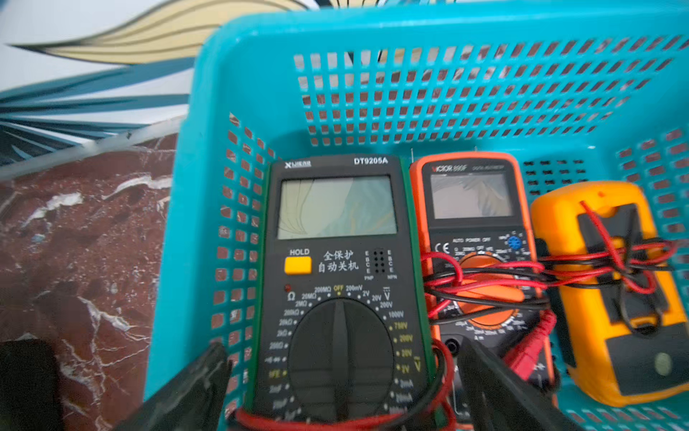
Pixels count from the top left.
### How much should the claw move across and up or down to aim at the orange-cased multimeter located at x=474, y=208, in centimeters? Roughly is fine.
Correction is 9 cm to the right and 1 cm up.

### need the TCP aimed at the black green-edged multimeter located at x=335, y=261, camera frame up or down?
Shift up.

### Along the approach axis only, how far from the fingertips to the yellow multimeter located at x=604, y=298, in centimeters? Roughly is fine.
Close to 6 cm.

### How far does the TCP still need to travel forward to reach the level of the orange-cased multimeter located at x=474, y=208, in centimeters? Roughly is fine.
9 cm from the fingertips.

### How far must you still advance to be level with the black green-edged multimeter located at x=335, y=261, in centimeters? Roughly is fine.
About 3 cm.

